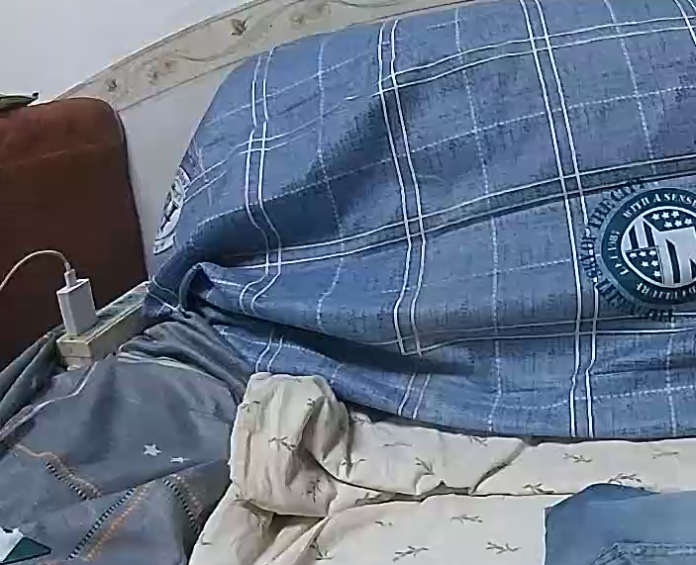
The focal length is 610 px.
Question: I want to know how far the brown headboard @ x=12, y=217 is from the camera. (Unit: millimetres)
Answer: 835 mm.

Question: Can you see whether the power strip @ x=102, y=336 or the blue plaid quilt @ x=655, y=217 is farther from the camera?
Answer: The power strip is farther.

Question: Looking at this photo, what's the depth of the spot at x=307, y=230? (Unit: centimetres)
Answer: Approximately 64.2 cm.

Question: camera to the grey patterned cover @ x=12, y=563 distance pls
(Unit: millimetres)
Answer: Approximately 341 mm.

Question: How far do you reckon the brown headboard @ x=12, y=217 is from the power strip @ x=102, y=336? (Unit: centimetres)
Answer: 35.5 cm

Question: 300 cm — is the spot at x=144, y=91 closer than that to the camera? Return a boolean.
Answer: True

